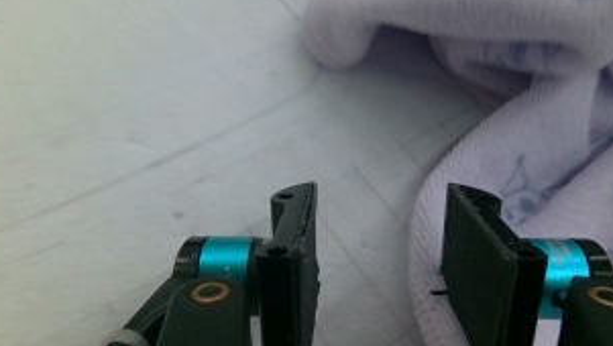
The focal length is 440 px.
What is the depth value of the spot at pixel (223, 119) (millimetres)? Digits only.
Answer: 147
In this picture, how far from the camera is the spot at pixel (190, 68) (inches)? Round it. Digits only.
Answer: 6
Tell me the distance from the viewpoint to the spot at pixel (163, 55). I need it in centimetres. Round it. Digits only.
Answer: 16
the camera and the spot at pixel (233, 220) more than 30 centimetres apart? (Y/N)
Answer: N
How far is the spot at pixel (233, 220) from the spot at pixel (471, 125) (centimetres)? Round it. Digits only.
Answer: 9
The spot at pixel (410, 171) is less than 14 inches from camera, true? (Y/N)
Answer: Y
